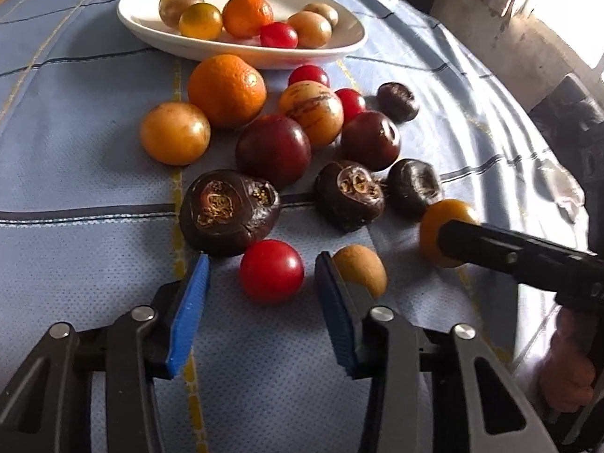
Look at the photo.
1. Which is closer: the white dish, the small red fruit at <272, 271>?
the small red fruit
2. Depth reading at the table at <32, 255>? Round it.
11 centimetres
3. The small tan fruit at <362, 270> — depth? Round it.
11 centimetres
